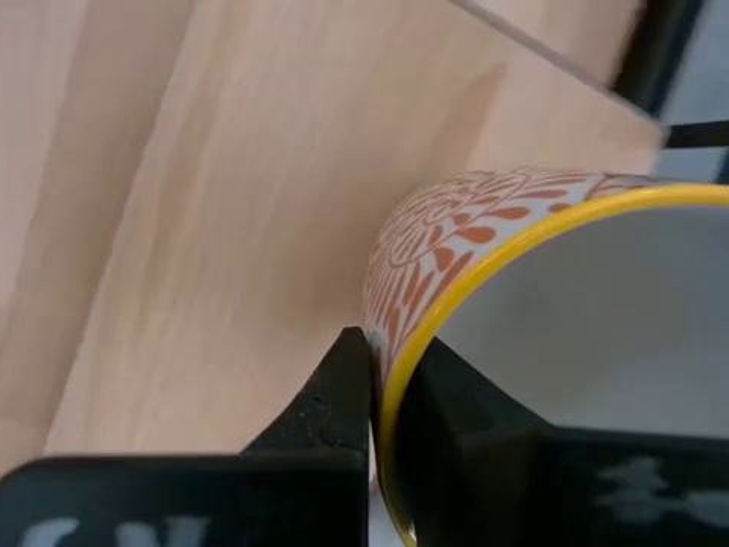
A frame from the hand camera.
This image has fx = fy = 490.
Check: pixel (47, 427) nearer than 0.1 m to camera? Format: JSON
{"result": false}

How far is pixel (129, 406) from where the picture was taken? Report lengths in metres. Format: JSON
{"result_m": 0.162}

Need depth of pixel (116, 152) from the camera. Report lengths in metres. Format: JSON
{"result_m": 0.184}

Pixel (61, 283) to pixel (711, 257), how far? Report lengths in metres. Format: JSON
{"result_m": 0.207}

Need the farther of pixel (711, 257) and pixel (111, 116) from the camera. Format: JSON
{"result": "pixel (111, 116)"}

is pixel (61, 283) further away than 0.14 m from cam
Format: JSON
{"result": true}

